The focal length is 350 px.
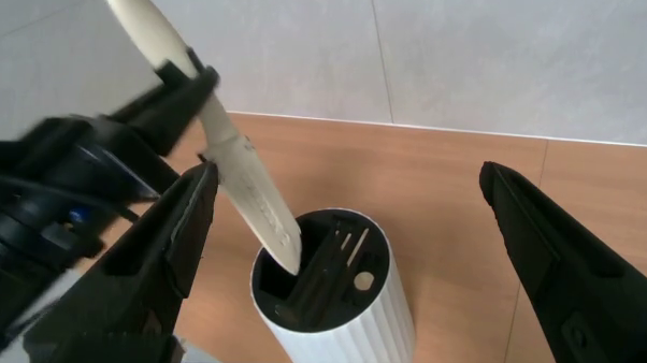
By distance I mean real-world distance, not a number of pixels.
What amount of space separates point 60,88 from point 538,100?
1.10 meters

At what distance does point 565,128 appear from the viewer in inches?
23.98

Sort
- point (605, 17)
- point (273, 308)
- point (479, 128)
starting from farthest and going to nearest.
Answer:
point (479, 128) > point (605, 17) > point (273, 308)

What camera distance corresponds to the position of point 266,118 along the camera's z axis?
101.9 centimetres

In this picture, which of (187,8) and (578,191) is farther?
(187,8)

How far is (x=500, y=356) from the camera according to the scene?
42.9cm

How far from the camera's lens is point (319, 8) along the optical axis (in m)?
0.68

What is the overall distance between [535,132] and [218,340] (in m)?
0.66

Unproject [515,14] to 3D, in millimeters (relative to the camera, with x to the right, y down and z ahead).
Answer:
(292, -254, 523)

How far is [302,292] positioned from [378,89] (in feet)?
1.74

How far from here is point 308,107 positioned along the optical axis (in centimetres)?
90.5

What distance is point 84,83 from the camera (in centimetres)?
93.6

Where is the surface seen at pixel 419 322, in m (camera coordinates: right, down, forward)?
(0.135, 0.197, 0.487)

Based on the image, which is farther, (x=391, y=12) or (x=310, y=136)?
(x=310, y=136)

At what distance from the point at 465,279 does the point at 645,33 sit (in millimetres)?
415

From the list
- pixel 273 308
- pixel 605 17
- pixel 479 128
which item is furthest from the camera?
pixel 479 128

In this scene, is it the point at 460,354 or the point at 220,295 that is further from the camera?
the point at 220,295

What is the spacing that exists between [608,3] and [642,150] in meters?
0.27

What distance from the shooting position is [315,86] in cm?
83.7

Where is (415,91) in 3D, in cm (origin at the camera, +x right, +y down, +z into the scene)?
(18.8, -18.3, 71.0)

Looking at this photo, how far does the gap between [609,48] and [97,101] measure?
1.15 metres

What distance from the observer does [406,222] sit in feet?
2.05

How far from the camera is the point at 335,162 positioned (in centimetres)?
81.5
